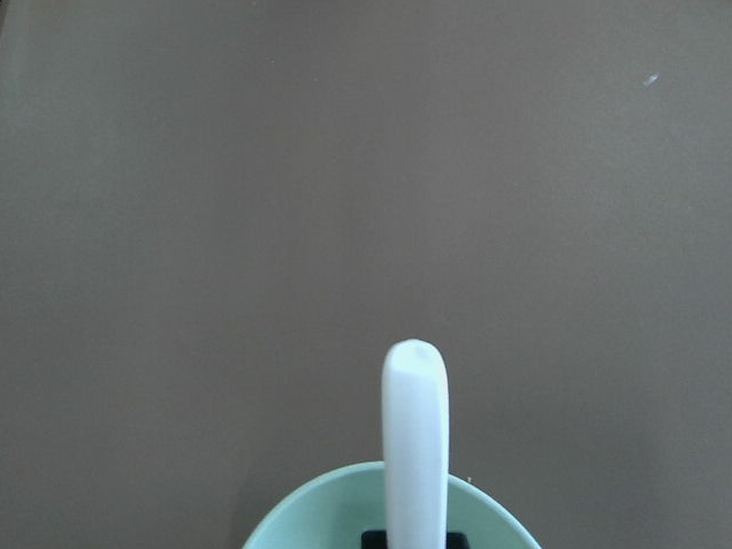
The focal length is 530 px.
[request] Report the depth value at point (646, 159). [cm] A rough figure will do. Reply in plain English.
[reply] Estimated at 28 cm.
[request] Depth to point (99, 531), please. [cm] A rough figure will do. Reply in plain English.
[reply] Maybe 28 cm.
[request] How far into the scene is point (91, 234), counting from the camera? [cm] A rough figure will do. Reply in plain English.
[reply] The depth is 35 cm.
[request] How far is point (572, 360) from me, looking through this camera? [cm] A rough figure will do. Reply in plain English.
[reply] It's about 26 cm away.
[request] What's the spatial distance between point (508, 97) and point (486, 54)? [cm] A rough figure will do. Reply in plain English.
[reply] It comes to 3 cm.
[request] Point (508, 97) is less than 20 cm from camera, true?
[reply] no
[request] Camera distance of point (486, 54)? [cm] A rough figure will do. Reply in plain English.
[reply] Its depth is about 33 cm.
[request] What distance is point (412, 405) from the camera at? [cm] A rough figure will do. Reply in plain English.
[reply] About 14 cm.
